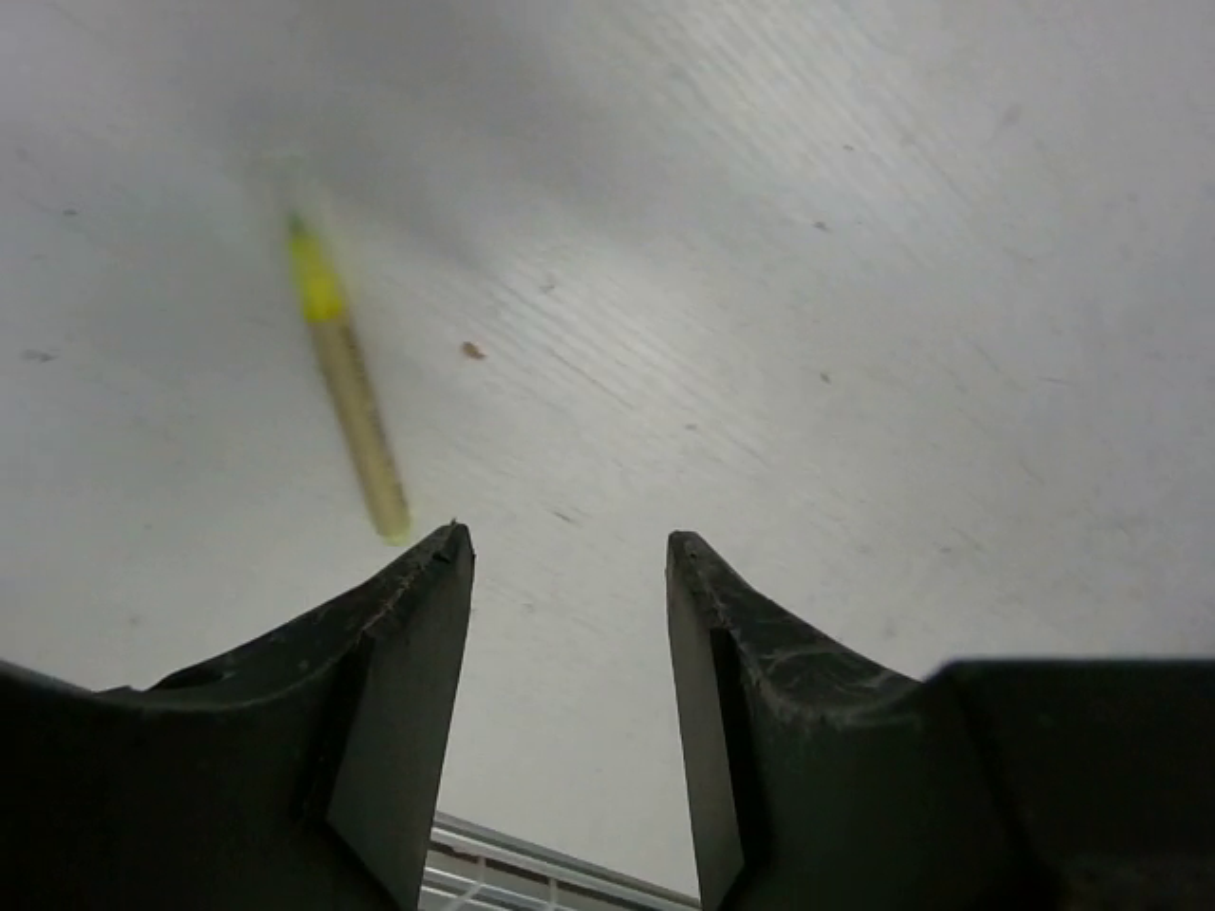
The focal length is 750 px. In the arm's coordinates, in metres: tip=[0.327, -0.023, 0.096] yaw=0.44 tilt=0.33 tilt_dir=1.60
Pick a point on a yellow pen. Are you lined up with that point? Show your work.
Yellow pen: pixel (323, 298)
Going straight down, the gripper lands at: (538, 366)
Error right in the image ≈ -0.057 m
Error up in the image ≈ 0.024 m
Image right, in the arm's axes = (cos(yaw), sin(yaw)) = (cos(0.44), sin(0.44)) = (0.905, 0.426)
Image up, in the arm's axes = (-sin(yaw), cos(yaw)) = (-0.426, 0.905)
Move = error right · image right + error up · image up = -0.057 · (0.905, 0.426) + 0.024 · (-0.426, 0.905) = (-0.062, -0.003) m
Goal = tip + move = (0.327, -0.023) + (-0.062, -0.003) = (0.265, -0.026) m
Distance to move = √((-0.062)² + (-0.003)²) = 0.062 m
Lined up (within 0.02 m)? 0.062 ≥ 0.02, so no
